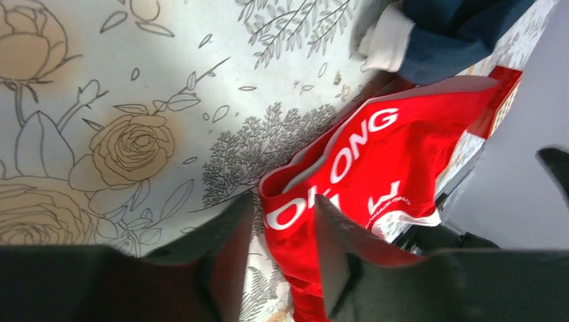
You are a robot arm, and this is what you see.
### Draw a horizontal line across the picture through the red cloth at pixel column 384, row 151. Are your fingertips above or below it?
Below.

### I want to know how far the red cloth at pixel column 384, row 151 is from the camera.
21.8 cm.

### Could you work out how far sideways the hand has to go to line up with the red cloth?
Right 7.7 cm.

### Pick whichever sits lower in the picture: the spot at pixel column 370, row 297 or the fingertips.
The spot at pixel column 370, row 297.

